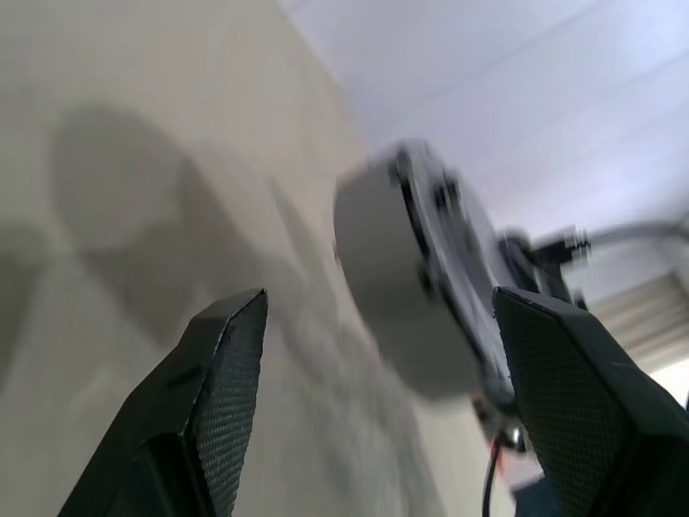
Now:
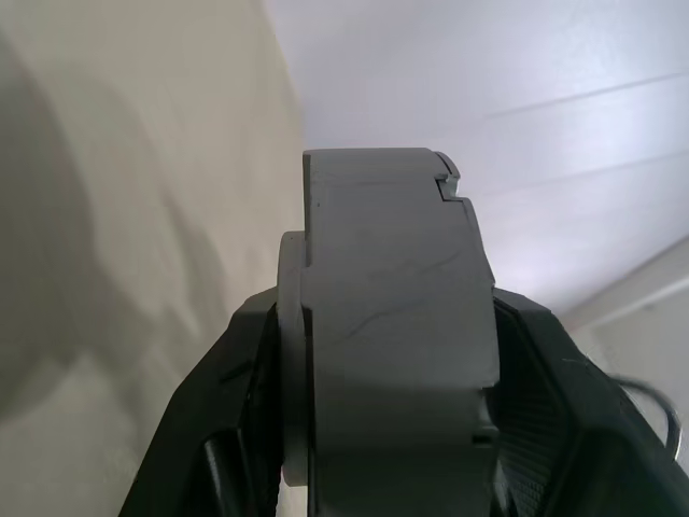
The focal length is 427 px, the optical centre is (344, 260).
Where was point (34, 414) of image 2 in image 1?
hidden
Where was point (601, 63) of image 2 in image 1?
out of view
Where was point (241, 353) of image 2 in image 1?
on the gripper
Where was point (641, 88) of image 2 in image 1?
out of view
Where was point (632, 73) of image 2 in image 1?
out of view
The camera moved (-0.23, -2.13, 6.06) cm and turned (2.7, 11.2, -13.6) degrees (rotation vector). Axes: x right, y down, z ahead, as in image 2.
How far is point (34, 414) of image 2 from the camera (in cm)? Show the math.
Same point in image 1: hidden, so can't triangulate
Depth by eye ≈ 11.4 cm
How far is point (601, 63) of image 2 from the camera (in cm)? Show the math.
Same point in image 1: out of view, so can't triangulate
Depth by eye ≈ 69.1 cm
